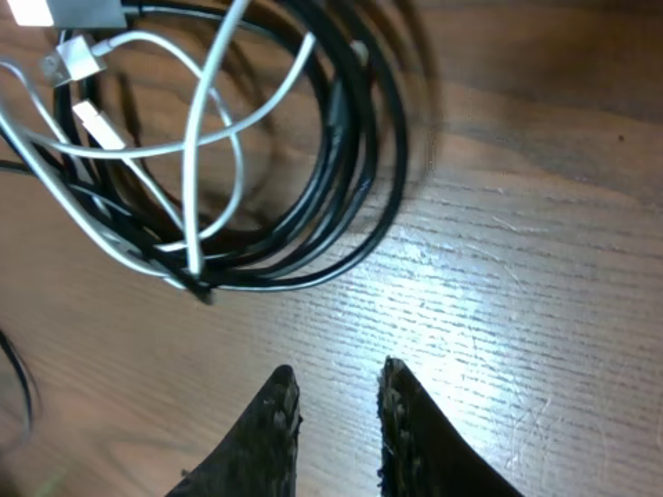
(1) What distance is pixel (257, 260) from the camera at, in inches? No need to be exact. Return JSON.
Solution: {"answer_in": 7}
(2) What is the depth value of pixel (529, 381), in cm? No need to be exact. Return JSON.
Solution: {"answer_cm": 16}
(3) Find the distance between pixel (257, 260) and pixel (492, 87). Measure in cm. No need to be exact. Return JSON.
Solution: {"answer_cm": 11}
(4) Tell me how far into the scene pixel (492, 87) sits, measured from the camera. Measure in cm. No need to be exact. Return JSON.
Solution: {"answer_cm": 14}
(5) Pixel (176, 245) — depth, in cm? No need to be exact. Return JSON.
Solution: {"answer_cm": 19}
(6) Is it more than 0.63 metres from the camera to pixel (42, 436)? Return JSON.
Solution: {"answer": false}
